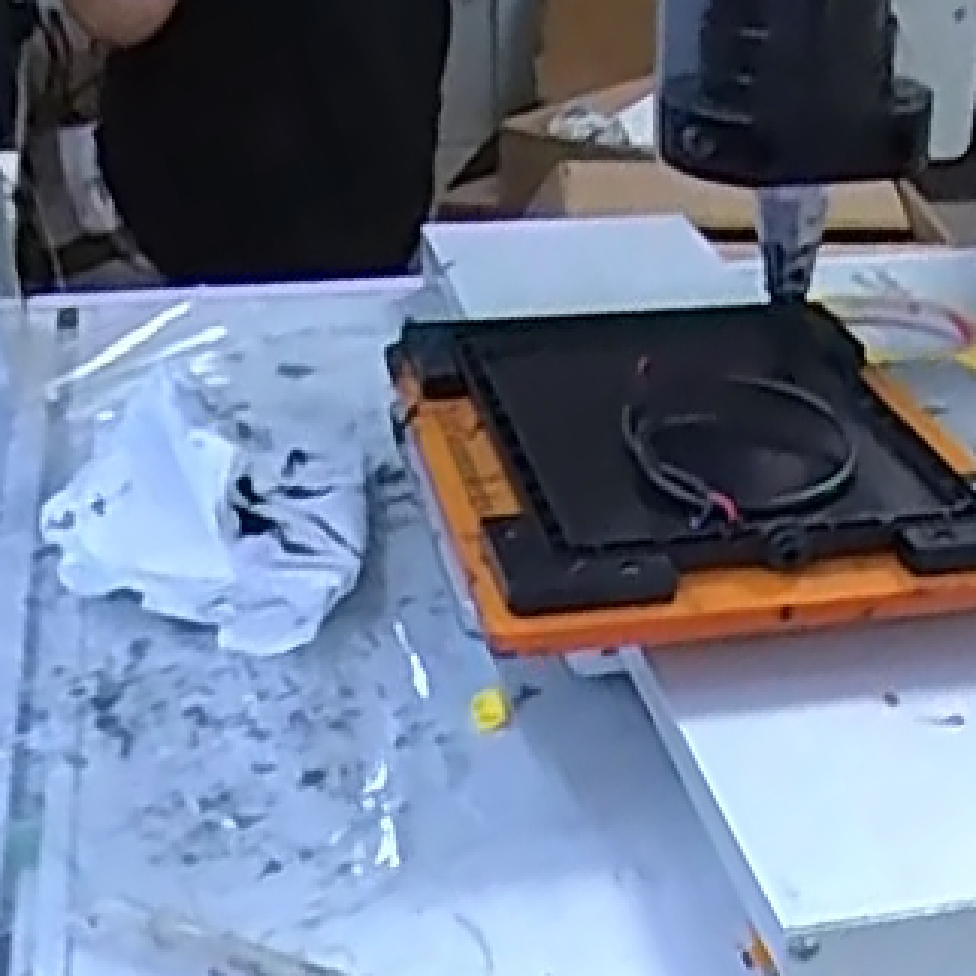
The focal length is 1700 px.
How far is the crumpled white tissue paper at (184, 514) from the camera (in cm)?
51.3
